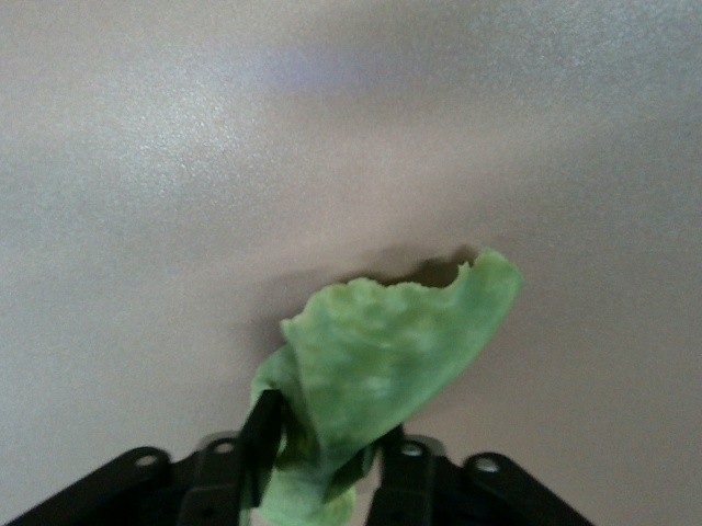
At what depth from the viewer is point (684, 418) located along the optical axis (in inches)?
6.27

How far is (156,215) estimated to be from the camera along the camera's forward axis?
13.7 cm

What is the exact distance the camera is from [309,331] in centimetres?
13.5

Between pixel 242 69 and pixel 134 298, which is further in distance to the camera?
pixel 134 298

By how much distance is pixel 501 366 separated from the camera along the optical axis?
6.02 inches

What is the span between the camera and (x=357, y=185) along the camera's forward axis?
0.431ft

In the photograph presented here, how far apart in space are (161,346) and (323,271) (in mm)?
67

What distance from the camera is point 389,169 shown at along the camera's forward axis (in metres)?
0.129

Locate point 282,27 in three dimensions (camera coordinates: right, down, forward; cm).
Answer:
(-2.0, -6.6, 11.6)

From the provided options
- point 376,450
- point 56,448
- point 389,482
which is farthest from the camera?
point 56,448

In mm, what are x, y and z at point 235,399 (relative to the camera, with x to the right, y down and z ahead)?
(-45, 50, 161)

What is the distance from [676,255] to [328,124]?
119 mm

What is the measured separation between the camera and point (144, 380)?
0.160 meters

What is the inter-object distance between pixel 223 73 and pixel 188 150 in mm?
25

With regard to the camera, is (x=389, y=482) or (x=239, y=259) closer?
(x=389, y=482)

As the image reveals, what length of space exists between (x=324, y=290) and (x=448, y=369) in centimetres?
4.5

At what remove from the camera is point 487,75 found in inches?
4.69

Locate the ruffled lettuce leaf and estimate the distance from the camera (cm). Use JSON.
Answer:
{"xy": [388, 345], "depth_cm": 12.8}
